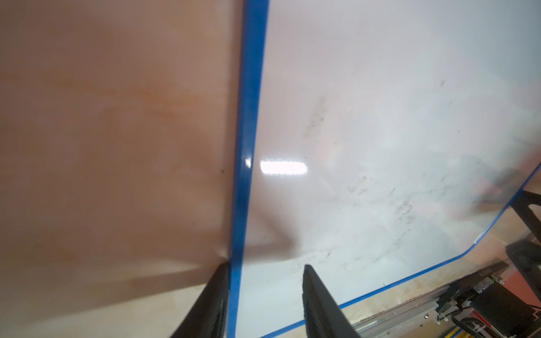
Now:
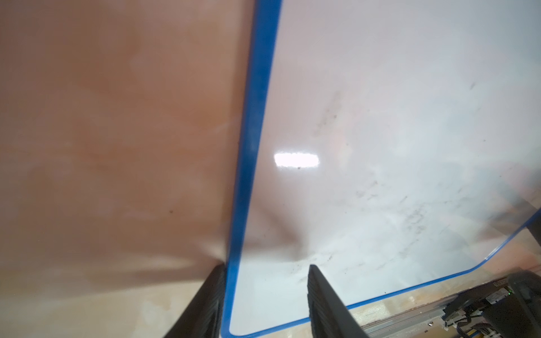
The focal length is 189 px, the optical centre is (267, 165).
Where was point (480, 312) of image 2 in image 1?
[469, 302]
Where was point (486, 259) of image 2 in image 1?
[475, 243]
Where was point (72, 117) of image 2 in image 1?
[160, 59]
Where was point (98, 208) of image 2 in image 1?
[160, 162]
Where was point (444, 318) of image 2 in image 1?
[437, 309]
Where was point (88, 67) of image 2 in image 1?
[185, 9]
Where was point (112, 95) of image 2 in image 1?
[199, 41]
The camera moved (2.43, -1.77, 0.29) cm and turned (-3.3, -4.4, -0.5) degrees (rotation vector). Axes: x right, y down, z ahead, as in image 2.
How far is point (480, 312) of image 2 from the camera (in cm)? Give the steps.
Match in image 1: (469, 302)
Lens distortion: small, but non-square pixels can throw off triangulation
Estimated depth ≈ 31.8 cm
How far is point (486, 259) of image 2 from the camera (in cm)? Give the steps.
Match in image 1: (475, 243)
Lens distortion: small, but non-square pixels can throw off triangulation
Estimated depth ≈ 21.8 cm
